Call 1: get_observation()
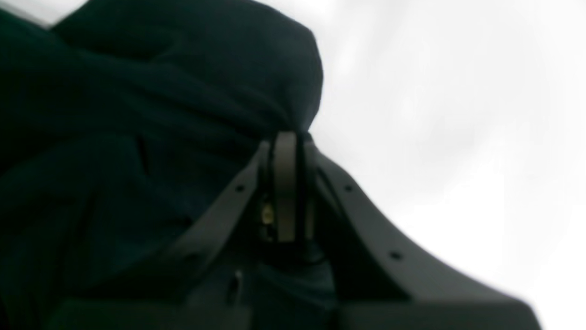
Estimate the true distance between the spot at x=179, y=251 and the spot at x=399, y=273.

5 cm

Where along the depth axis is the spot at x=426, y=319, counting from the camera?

4 cm

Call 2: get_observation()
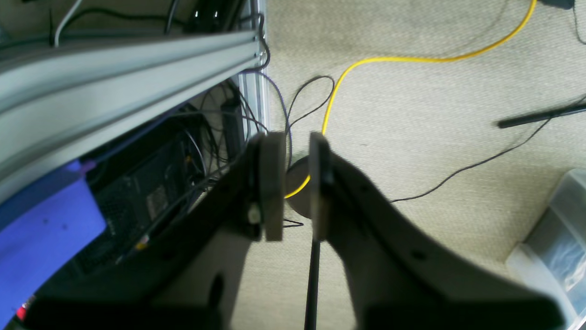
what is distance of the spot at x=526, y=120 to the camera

58 cm

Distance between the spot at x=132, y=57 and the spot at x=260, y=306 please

113 cm

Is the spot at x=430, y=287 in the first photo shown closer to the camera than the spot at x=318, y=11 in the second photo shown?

yep

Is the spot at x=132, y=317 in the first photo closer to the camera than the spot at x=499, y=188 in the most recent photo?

yep

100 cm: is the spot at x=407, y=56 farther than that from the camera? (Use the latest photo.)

nope

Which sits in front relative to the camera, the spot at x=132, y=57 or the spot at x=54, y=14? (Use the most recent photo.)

the spot at x=132, y=57

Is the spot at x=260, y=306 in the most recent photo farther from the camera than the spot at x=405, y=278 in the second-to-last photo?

yep

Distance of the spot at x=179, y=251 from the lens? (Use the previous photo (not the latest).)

6 cm

